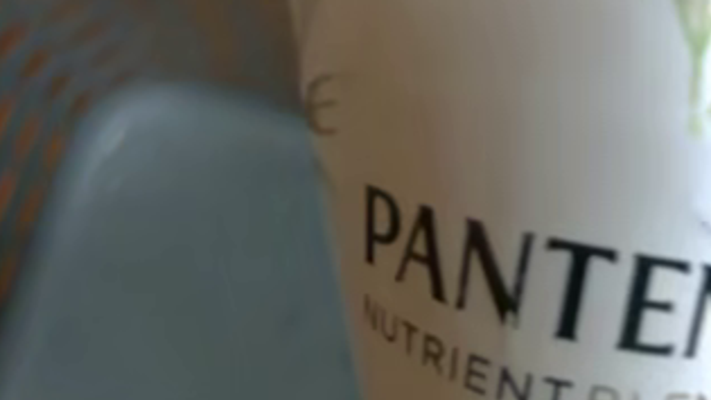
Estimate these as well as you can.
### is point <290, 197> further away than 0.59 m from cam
Nope.

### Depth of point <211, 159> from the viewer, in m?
Roughly 0.423 m.

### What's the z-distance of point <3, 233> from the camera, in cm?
Roughly 37.7 cm.

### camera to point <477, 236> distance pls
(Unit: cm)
Roughly 5.8 cm.

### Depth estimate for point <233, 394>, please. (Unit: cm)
Roughly 40.2 cm.

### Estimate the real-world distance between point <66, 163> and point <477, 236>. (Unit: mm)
Roughly 383 mm.

